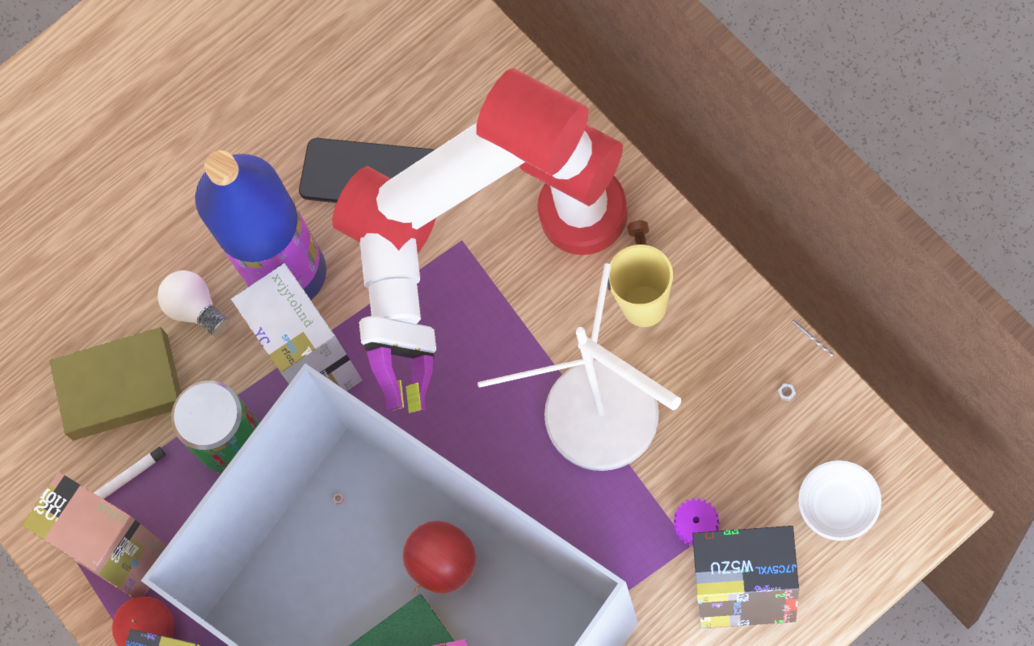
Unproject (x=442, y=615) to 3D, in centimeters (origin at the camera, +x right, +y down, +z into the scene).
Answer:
(-7.7, 30.3, 220.0)

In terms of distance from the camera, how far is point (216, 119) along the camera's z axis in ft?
7.900

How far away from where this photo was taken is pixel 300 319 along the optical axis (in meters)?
2.151

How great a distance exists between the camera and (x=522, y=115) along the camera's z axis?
77.10 inches

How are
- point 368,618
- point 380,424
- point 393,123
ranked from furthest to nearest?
point 393,123, point 368,618, point 380,424

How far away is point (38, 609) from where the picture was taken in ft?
10.593

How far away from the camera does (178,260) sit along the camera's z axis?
2.359 meters

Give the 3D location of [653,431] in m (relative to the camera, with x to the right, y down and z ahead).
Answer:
(0.143, 0.114, 2.227)

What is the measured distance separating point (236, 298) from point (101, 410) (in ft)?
0.757

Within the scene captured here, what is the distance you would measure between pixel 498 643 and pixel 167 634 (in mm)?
341

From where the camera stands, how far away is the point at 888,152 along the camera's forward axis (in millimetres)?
3310

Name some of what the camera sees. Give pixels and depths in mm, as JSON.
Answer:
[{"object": "gear", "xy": [693, 515], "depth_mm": 2184}, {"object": "marker", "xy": [130, 473], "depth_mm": 2275}]

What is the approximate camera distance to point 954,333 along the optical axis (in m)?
2.131

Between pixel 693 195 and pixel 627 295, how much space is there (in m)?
0.404

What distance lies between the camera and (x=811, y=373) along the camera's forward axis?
224.2 cm

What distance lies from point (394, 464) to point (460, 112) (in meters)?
0.410

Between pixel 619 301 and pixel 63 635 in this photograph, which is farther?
pixel 63 635

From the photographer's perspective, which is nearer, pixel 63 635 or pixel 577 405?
pixel 577 405
